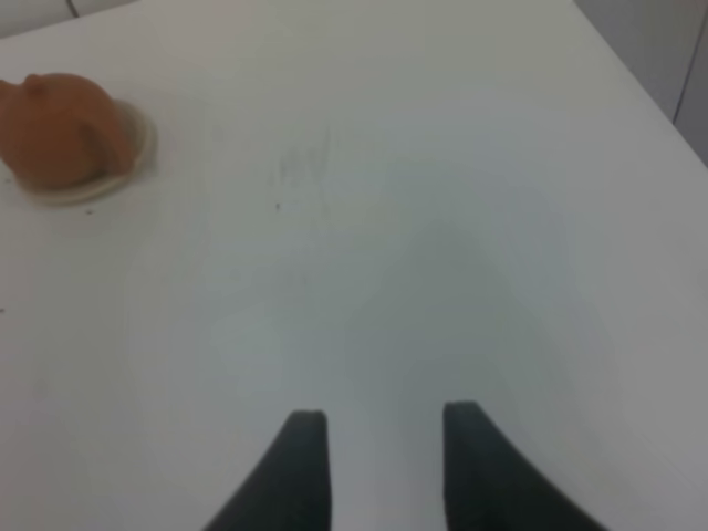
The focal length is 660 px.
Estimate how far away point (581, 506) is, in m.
0.323
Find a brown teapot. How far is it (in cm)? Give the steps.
Position in the image: (64, 138)
Endpoints: (67, 74), (67, 188)
Size in the image = 188 - 74 = 114 px
Physical size ≈ 8.3 cm
Depth = focal length * physical size / size in the image = 660 * 8.3 / 114 = 48.1 cm
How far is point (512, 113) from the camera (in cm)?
50.1
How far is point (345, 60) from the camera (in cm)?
57.4
